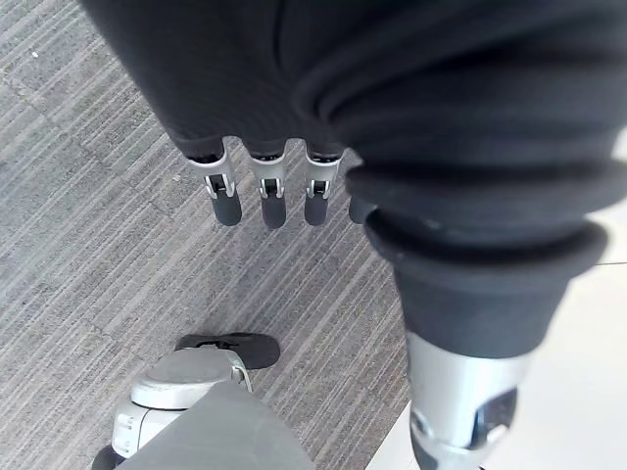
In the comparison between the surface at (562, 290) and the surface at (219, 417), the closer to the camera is the surface at (562, 290).
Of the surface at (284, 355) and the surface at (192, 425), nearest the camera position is the surface at (192, 425).
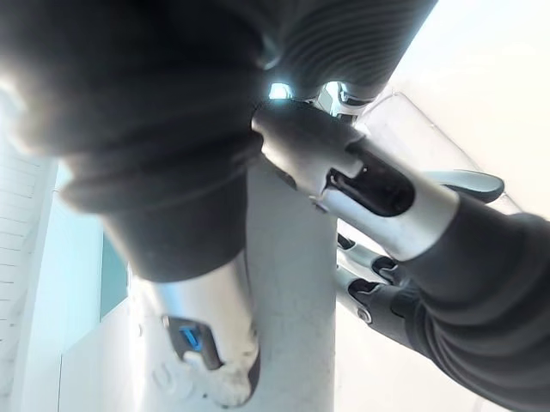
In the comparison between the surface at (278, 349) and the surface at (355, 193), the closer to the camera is the surface at (355, 193).
